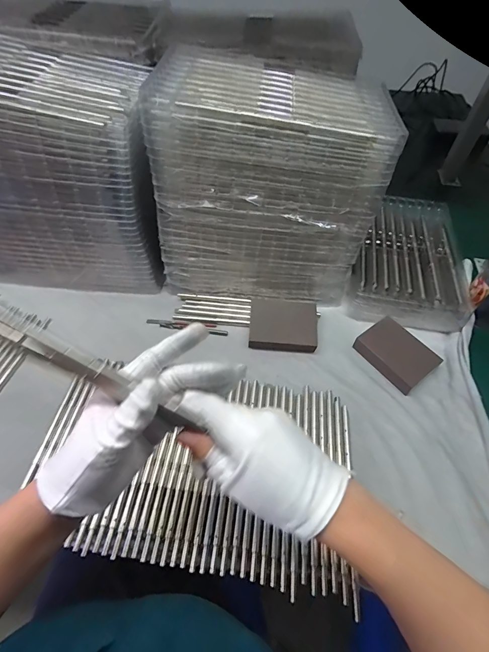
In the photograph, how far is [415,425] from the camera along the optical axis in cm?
42.5

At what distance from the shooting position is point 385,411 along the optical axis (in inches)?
17.26

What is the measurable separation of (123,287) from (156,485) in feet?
1.027

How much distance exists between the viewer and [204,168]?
1.290 ft

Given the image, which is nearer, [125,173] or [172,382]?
[172,382]

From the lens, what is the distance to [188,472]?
38.8 cm

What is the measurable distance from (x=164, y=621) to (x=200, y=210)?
0.410m

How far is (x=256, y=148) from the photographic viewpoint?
0.370 metres

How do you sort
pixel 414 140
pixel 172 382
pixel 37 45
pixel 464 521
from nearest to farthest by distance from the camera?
pixel 172 382 → pixel 464 521 → pixel 37 45 → pixel 414 140

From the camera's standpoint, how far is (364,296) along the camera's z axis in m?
0.510

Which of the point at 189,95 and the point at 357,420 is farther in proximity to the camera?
the point at 357,420

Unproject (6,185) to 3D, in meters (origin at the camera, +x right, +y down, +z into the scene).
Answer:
(-0.303, -0.179, 0.433)

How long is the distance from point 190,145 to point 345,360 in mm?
341

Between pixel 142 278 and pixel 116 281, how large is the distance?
4.4cm

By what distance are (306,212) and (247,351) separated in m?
0.207

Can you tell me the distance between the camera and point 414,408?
441 mm

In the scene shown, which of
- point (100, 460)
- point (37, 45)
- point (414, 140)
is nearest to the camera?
point (100, 460)

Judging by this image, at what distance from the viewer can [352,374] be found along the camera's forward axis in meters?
0.475

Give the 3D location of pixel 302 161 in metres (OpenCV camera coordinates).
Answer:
(0.064, -0.181, 0.375)

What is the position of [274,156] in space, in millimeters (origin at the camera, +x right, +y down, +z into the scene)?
(33, -187, 374)

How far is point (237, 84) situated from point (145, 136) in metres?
0.129

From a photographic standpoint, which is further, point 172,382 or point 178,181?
point 178,181

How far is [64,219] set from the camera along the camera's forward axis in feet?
1.509
